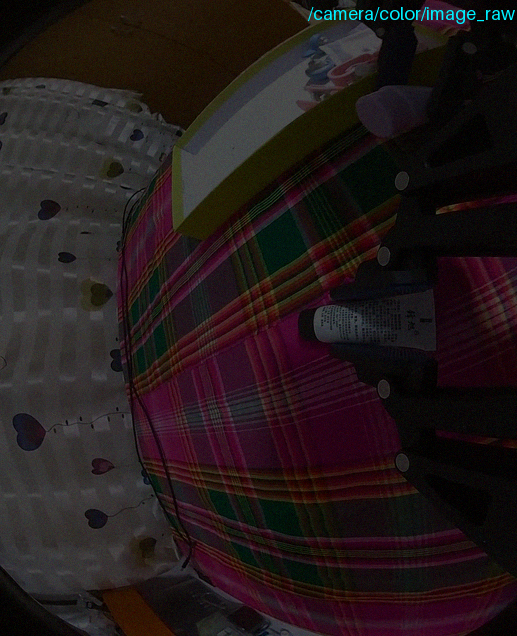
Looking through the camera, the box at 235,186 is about 6.4 inches away.
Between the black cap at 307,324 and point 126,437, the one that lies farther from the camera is point 126,437.
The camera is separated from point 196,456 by 8.7 inches.
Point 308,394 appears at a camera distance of 5.6 inches.
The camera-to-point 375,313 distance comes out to 4.0 inches.
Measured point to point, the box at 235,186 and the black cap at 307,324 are 4.6 inches apart.
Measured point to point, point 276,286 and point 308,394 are 2.9 inches apart.
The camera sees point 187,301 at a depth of 9.2 inches.
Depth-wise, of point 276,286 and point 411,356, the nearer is point 411,356.
